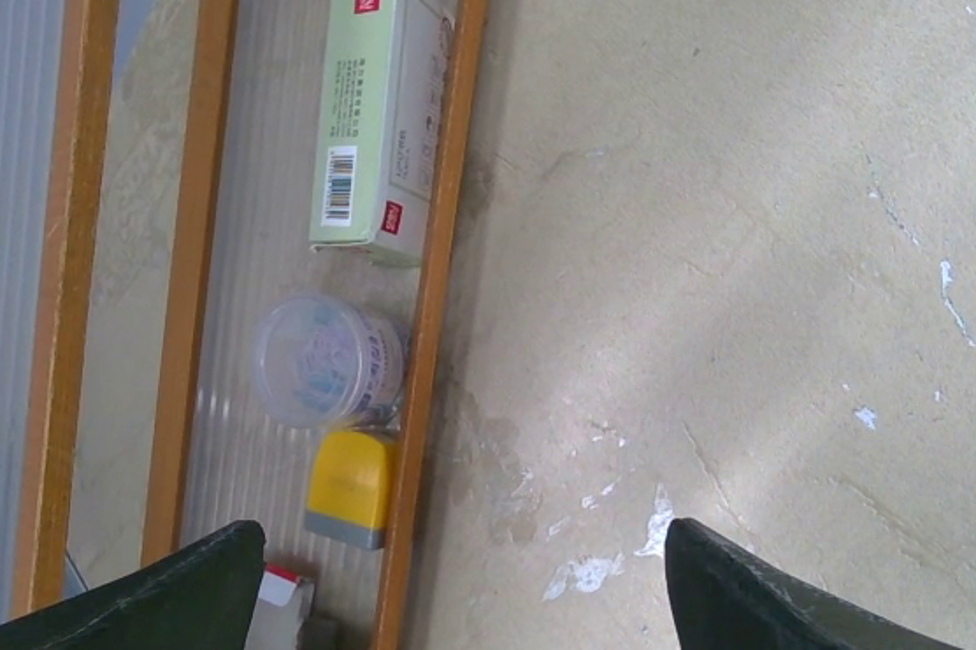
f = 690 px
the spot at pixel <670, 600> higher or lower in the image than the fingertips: lower
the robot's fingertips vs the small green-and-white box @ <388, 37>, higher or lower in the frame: lower
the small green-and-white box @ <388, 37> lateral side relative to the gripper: left
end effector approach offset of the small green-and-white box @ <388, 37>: 0.212m
